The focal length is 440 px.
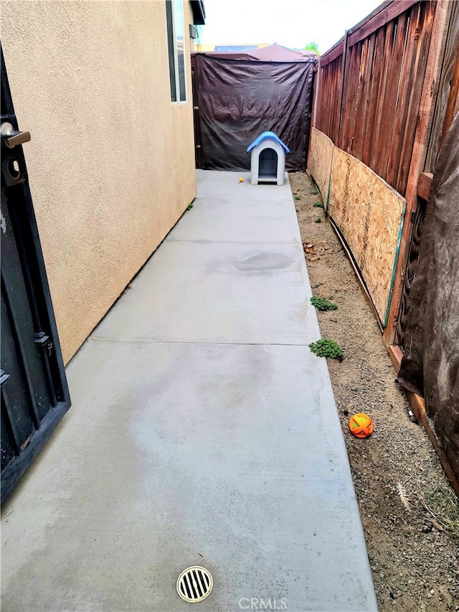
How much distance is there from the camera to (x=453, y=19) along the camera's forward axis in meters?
2.35

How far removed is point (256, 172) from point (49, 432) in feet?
24.9

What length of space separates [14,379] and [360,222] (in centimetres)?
353

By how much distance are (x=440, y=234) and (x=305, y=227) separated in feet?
14.8

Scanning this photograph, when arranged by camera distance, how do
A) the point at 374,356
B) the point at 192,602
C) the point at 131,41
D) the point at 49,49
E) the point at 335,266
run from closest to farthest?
the point at 192,602, the point at 49,49, the point at 374,356, the point at 131,41, the point at 335,266

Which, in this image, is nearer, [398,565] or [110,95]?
[398,565]

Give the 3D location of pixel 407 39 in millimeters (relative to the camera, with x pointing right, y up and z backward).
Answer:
(1291, 1932, -3180)

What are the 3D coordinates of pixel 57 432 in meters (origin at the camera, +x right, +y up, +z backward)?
(-0.94, -0.69, -2.40)

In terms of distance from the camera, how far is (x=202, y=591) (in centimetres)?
163

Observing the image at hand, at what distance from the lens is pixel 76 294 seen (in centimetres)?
307

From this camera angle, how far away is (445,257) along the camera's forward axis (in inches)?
83.0

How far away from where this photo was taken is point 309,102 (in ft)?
33.9

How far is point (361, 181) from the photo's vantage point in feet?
14.5

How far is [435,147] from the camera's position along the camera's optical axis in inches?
102

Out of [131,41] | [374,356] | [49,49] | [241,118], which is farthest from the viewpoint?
[241,118]

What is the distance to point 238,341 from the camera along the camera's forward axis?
3289 mm

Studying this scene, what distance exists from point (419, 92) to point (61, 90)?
228 cm

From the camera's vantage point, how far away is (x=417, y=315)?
8.19 ft

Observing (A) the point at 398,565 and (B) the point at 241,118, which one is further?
(B) the point at 241,118

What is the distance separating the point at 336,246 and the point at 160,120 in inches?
105

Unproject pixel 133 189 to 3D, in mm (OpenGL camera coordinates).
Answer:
(-936, 1127, -4258)

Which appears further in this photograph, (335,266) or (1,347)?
(335,266)

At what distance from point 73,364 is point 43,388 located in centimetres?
68
